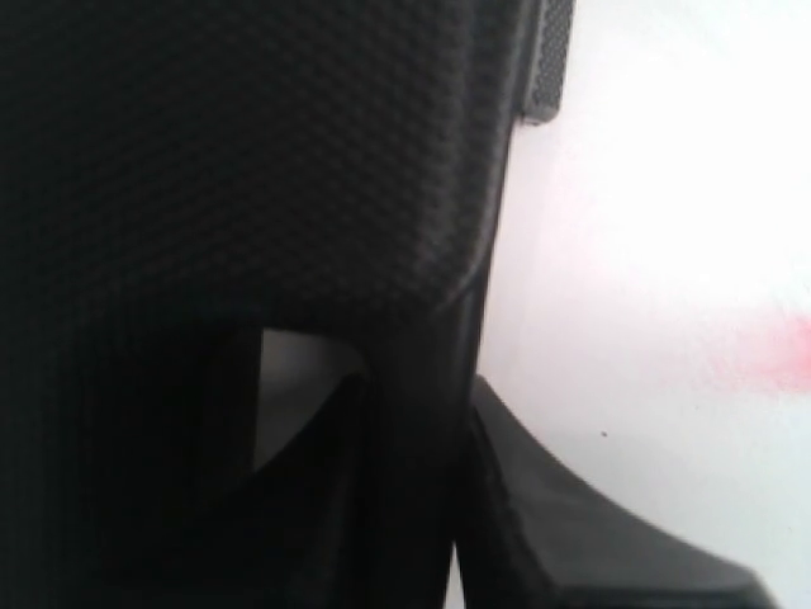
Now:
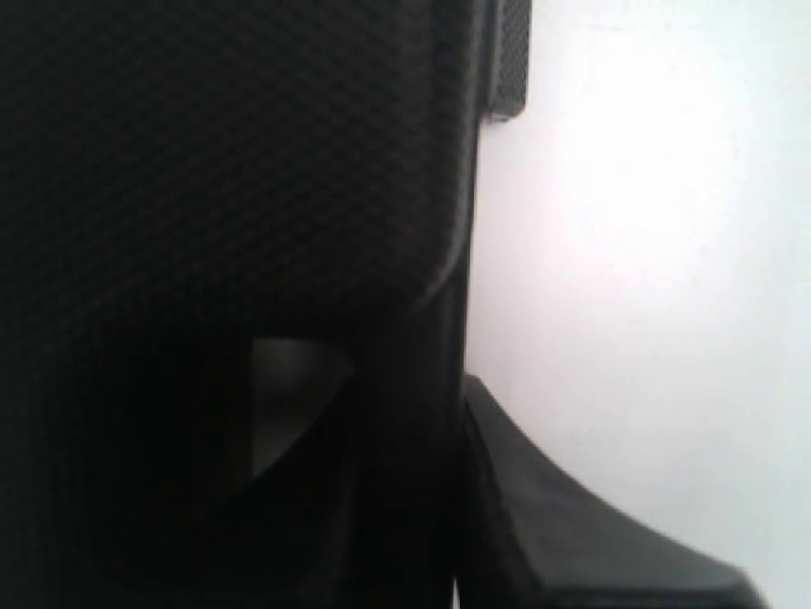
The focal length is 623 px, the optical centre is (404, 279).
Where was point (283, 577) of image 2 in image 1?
on the gripper
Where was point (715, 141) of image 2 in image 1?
out of view
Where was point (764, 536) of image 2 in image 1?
out of view
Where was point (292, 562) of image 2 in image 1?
on the gripper
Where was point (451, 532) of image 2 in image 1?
on the gripper
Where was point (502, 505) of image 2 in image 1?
on the gripper
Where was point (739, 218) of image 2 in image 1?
out of view
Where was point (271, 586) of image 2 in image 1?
on the gripper
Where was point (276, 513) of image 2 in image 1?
on the gripper
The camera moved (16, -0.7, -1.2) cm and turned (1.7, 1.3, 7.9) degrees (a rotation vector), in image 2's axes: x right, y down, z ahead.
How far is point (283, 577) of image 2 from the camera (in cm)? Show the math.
Same point in image 1: it moves with the camera, so can't triangulate
Depth by eye ≈ 5.3 cm
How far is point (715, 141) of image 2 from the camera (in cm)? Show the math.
Same point in image 1: out of view, so can't triangulate
Depth by eye ≈ 11.7 cm
